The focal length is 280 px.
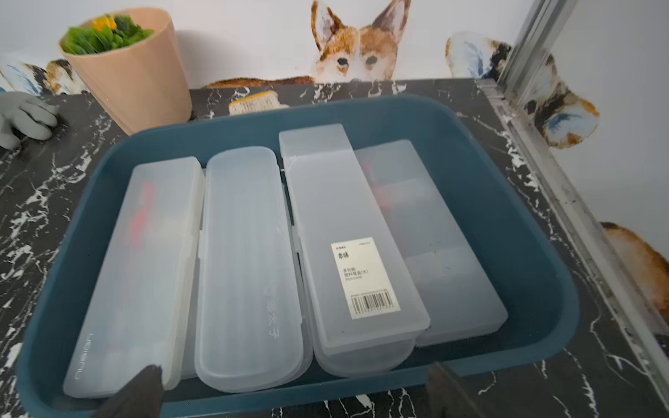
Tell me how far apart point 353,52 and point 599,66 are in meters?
0.309

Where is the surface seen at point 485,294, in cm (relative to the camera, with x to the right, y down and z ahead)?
(11.2, 6.1, 22.9)

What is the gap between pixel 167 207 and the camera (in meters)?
0.242

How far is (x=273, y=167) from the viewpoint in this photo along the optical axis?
285 mm

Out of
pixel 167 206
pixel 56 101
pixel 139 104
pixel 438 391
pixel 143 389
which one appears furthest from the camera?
pixel 56 101

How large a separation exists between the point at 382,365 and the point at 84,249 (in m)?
0.248

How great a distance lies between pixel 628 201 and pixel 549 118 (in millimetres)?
158

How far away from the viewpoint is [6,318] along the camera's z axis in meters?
0.227

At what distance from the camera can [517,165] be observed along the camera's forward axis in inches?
14.38

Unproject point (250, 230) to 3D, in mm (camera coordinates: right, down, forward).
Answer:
(-74, 18, 238)

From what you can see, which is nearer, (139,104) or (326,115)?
(326,115)

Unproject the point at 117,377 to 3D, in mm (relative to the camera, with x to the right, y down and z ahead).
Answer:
(-141, 102, 163)

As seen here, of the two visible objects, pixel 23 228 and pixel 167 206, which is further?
pixel 23 228

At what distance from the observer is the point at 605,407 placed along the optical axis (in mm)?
219

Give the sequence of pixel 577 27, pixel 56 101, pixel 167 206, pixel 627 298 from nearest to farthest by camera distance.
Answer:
pixel 167 206
pixel 627 298
pixel 577 27
pixel 56 101

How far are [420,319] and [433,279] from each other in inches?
2.16

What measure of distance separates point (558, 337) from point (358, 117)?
23.5 cm

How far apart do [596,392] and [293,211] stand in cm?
25.0

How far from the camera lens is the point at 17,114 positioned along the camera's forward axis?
1.259 ft

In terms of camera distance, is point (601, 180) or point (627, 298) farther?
point (601, 180)

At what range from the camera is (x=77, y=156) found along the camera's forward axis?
1.192 feet

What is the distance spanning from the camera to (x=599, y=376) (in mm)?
231

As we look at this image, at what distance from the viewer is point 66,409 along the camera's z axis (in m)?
0.141
